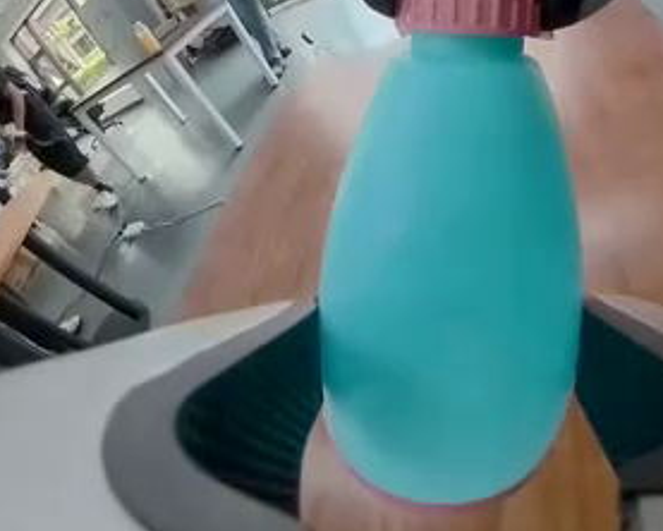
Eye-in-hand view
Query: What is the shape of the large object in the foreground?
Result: Rounded, tapering towards the top
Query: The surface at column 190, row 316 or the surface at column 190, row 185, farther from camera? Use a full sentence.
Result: For the surface at column 190, row 316 versus the surface at column 190, row 185, the deeper object is the surface at column 190, row 185.
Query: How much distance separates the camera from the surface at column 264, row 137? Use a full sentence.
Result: The surface at column 264, row 137 is at a depth of 558 mm.
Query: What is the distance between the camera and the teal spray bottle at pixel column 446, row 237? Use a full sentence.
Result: In camera coordinates, the teal spray bottle at pixel column 446, row 237 has a depth of 78 mm.
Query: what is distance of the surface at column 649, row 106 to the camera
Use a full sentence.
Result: Seen from the camera, the surface at column 649, row 106 lies at a depth of 224 mm.
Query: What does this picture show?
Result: A teal bottle with a pinkish-red collar at its top stands close to the camera over a wooden surface, with a room containing tables, people and a grey floor tilted in the background.
